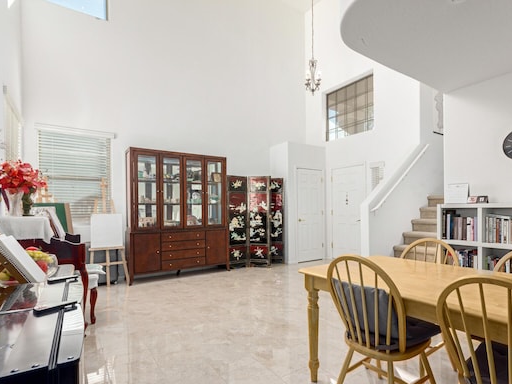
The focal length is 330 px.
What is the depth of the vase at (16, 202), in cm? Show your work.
Edges: (17, 192), (17, 216)
Physical size: about 20.7 cm
Apparent size = 216 - 192 = 24 px
Distance = focal length * physical size / apparent size = 330 * 20.7 / 24 = 284.6 cm
